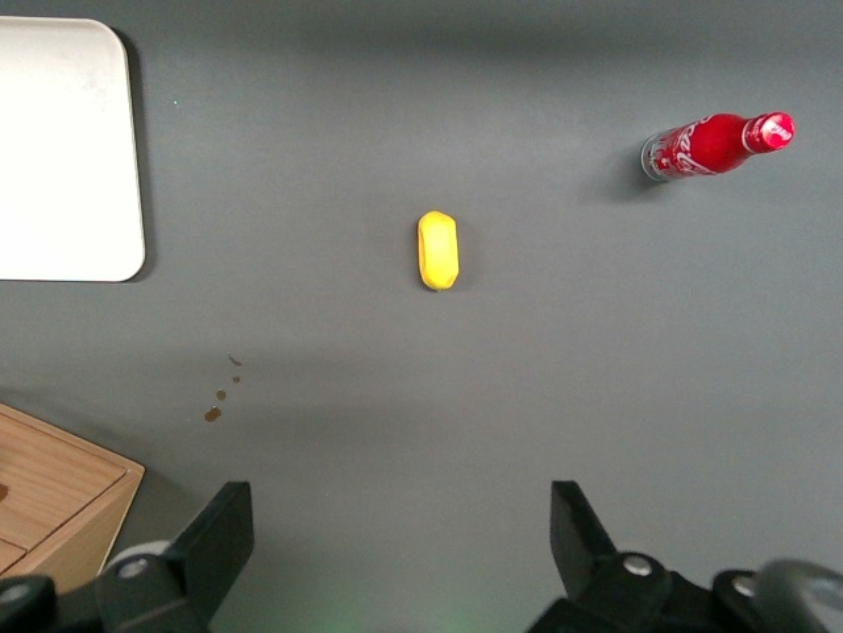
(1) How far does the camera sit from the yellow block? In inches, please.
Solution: about 20.4 inches
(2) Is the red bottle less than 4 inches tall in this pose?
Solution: nope
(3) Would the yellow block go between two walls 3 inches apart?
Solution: yep
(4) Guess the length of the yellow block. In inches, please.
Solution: about 3.2 inches
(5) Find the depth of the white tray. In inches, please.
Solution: about 21.6 inches
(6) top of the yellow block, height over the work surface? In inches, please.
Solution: about 1.7 inches
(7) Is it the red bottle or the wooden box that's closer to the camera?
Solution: the red bottle
